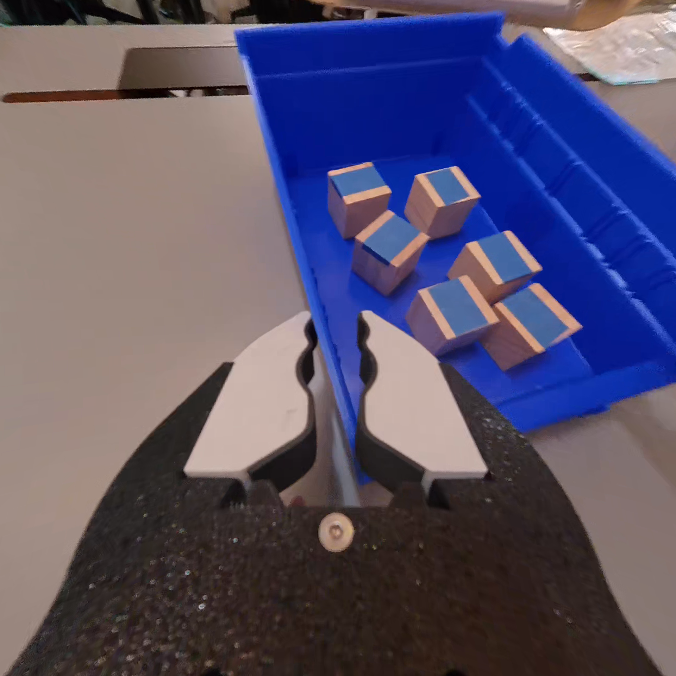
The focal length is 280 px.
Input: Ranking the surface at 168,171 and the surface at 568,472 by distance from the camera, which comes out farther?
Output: surface at 168,171
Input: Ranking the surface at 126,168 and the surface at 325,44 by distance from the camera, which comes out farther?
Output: surface at 126,168
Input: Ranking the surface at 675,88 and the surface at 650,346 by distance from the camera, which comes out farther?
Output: surface at 675,88
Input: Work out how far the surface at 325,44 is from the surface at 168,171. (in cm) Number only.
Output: 18.1
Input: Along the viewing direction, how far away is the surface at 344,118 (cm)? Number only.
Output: 25.4
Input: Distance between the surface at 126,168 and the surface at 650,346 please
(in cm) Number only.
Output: 44.6
